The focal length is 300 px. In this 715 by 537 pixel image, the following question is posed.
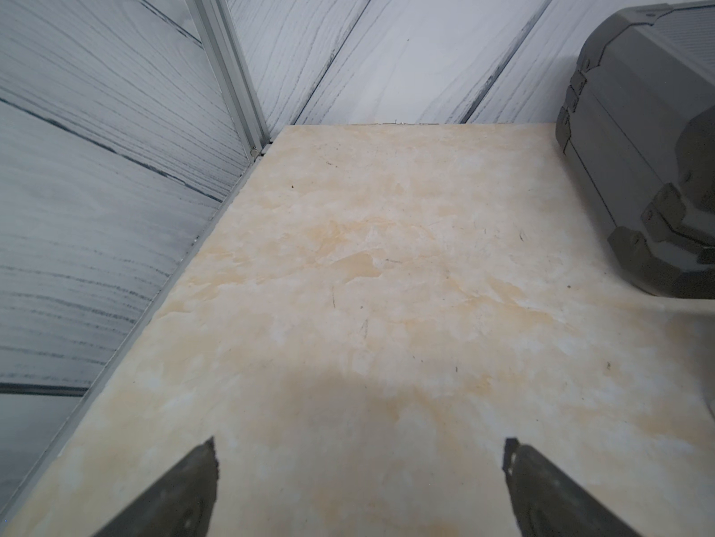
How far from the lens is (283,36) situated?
0.358 m

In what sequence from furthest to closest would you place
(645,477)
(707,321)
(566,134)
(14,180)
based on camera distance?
1. (566,134)
2. (14,180)
3. (707,321)
4. (645,477)

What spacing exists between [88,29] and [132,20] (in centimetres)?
4.2

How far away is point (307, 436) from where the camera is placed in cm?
16.1

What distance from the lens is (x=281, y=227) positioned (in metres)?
0.282

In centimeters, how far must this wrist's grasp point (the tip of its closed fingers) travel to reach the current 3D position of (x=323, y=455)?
7.4

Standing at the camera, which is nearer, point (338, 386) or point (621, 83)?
point (338, 386)

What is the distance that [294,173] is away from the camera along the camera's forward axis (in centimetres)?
34.0

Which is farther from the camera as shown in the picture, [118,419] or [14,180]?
[14,180]

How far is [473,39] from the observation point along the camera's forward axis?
0.324 m

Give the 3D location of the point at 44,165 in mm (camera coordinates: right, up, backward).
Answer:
(-237, 73, -225)

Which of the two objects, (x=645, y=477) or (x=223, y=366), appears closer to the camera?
(x=645, y=477)

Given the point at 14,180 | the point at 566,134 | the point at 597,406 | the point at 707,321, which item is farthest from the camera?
the point at 566,134

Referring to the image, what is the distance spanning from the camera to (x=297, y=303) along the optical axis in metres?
0.222

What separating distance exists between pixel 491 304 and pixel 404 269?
0.067 m

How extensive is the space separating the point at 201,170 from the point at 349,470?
33.7 centimetres

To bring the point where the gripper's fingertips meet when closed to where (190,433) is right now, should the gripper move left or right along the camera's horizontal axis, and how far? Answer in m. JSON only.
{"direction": "left", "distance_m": 0.094}

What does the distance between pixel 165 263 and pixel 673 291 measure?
15.53 inches

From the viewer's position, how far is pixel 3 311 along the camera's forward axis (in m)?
0.195

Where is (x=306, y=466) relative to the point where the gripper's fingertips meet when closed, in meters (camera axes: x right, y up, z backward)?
(-0.025, -0.043, -0.059)

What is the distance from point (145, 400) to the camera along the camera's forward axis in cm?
18.2

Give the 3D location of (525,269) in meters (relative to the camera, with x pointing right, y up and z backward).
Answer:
(0.125, -0.001, -0.226)

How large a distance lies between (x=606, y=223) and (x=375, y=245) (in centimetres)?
17.0

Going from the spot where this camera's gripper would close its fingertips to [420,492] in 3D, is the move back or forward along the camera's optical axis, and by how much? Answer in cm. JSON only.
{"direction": "forward", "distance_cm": 4.9}

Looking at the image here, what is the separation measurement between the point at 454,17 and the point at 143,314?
0.403 meters

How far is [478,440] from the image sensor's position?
0.156 m

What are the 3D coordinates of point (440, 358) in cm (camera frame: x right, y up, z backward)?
(5.1, -5.3, -18.6)
